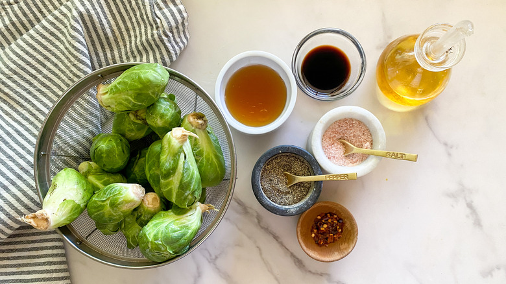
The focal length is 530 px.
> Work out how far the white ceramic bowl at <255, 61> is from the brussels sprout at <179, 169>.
6.7 in
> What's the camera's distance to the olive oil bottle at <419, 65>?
21.9 in
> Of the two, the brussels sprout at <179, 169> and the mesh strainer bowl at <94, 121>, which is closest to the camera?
The brussels sprout
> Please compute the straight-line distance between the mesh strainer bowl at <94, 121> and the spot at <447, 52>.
14.8 in
